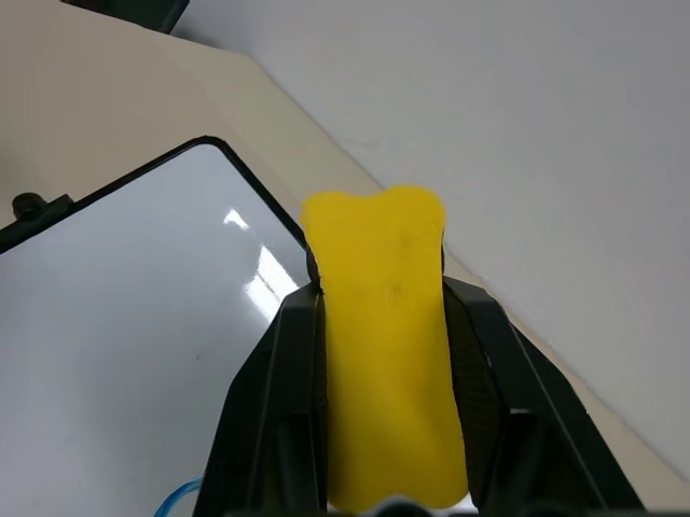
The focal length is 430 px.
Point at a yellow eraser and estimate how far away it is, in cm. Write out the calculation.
Pixel: (386, 345)
Opposite edges: (371, 195), (396, 494)
Span in the image = sqrt((396 - 371)^2 + (494 - 195)^2) = 300 px
Real span ≈ 6.4 cm
Distance from the camera = focal length * real span / span in the image = 430 * 6.4 / 300 = 9.2 cm
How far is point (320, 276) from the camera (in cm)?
9.2
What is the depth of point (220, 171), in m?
0.174
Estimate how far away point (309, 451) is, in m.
0.063
